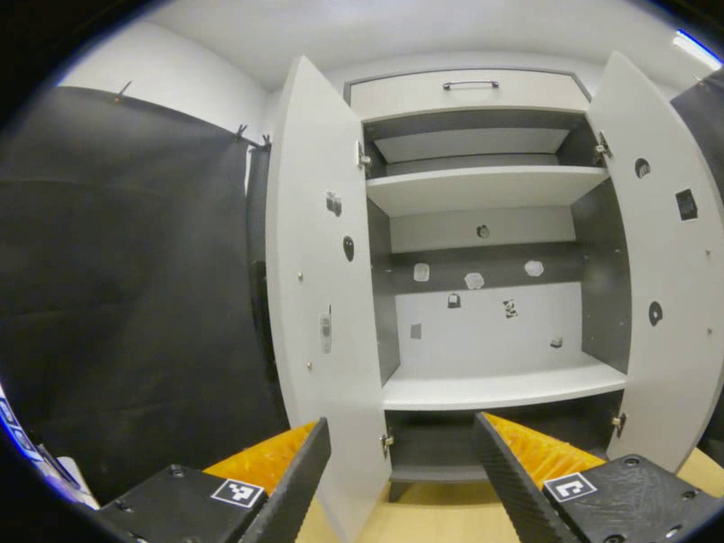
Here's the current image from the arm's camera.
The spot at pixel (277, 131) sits 254 mm from the camera.
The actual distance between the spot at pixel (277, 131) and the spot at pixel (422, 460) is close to 665 mm.
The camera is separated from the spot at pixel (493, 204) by 600 mm.
